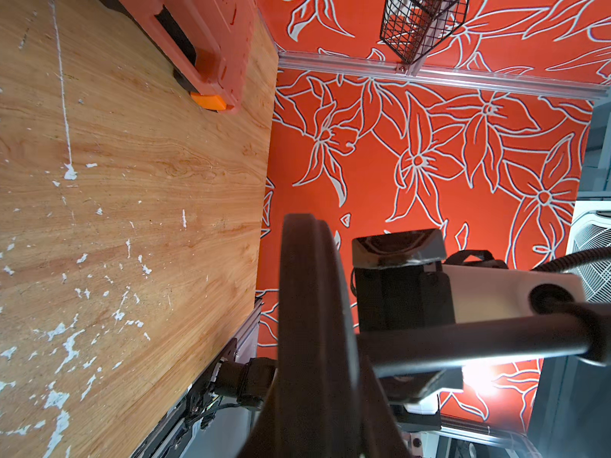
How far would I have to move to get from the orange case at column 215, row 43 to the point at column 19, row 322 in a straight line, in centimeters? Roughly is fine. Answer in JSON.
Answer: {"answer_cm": 33}
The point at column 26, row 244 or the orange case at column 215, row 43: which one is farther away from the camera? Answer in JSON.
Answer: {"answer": "orange case at column 215, row 43"}
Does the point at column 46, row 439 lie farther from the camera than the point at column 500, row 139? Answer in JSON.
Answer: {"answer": false}
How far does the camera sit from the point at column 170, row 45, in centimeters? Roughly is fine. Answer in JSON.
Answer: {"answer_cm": 28}
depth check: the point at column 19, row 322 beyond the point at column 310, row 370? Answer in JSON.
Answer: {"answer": true}
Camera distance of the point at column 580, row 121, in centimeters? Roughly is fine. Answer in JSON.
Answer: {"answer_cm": 69}
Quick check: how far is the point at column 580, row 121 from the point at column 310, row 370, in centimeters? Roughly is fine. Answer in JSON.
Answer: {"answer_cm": 107}
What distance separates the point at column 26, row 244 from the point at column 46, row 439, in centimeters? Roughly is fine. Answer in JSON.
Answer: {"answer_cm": 17}
